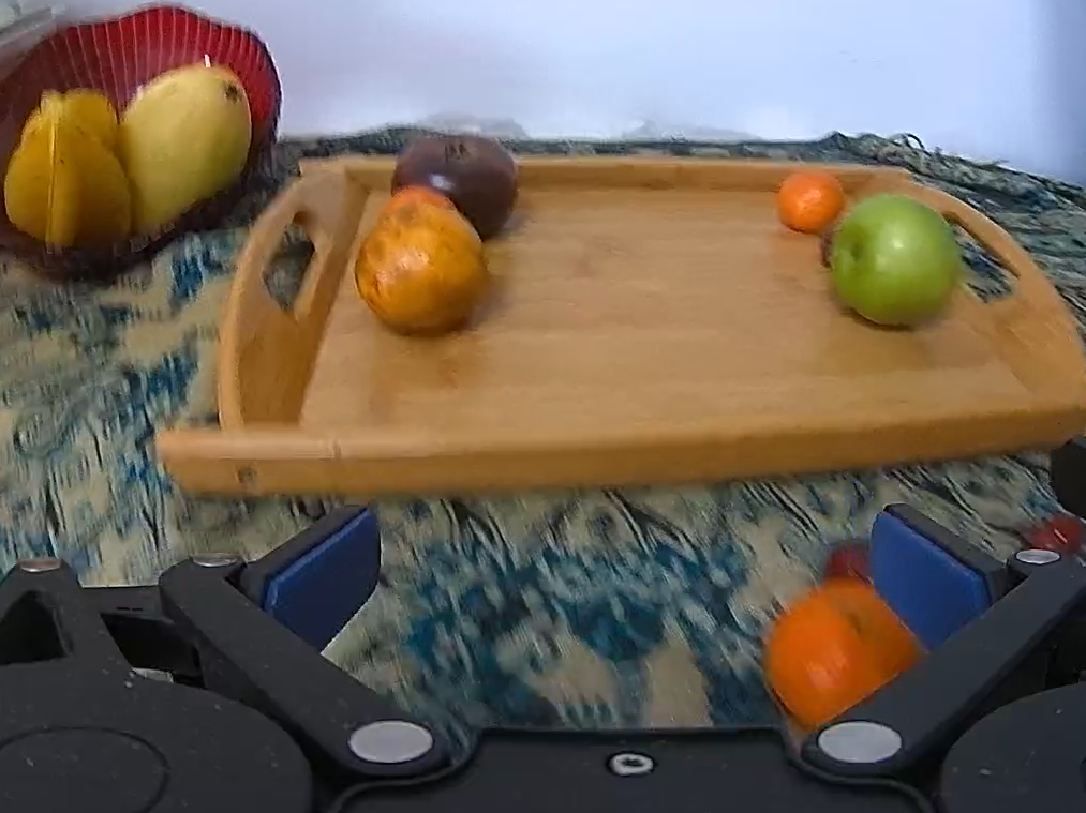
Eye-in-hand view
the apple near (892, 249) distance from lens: 32.9 centimetres.
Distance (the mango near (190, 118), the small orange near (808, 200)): 33.9 centimetres.
